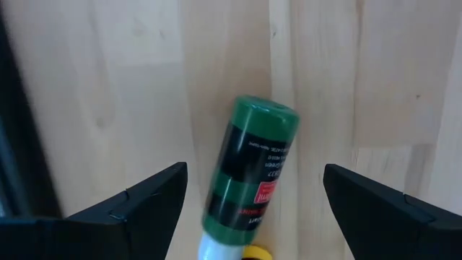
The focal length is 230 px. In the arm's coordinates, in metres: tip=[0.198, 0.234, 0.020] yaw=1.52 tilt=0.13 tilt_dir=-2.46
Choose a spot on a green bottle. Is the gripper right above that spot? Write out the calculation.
Green bottle: at (251, 177)
Spot straight below the gripper: (254, 172)
Gap right in the picture ≈ -0.001 m
Gap up in the picture ≈ -0.002 m
Picture right, in the arm's axes = (cos(yaw), sin(yaw)) = (cos(1.52), sin(1.52)) = (0.051, 0.999)
Picture up, in the arm's axes = (-sin(yaw), cos(yaw)) = (-0.999, 0.051)
Move = gap right × picture right + gap up × picture up = -0.001 × (0.051, 0.999) + (-0.002) × (-0.999, 0.051) = (0.002, -0.001) m
Target = tip + move = (0.198, 0.234) + (0.002, -0.001) = (0.200, 0.233) m
Length of the move = √(0.002² + (-0.001)²) = 0.002 m
Lined up (within 0.02 m)? 0.002 < 0.02, so yes
